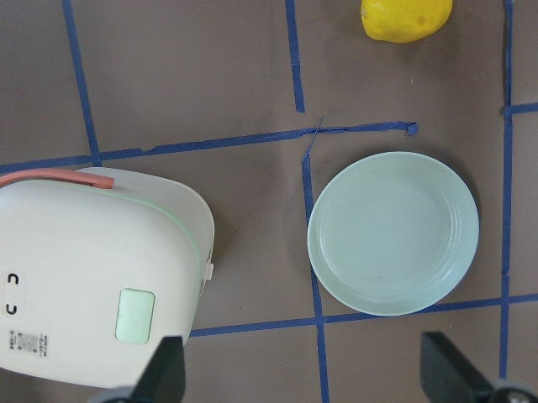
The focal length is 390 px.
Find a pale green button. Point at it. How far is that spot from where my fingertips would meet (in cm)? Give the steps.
Where the fingertips would meet: pixel (299, 342), depth ≈ 16.0 cm
Pale green button: pixel (135, 310), depth ≈ 29.6 cm
Forward = object depth − fingertip depth = 29.6 − 16.0 = 13.6 cm
Right of the fingertips ≈ -11.4 cm
Down from the fingertips ≈ 2.5 cm
Straight-line distance = √(forward² + right² + down²) = √(13.6² + (-11.4)² + 2.5²) = 17.9 cm
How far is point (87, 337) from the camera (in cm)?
30.0
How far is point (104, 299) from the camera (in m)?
0.29
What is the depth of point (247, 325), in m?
0.50
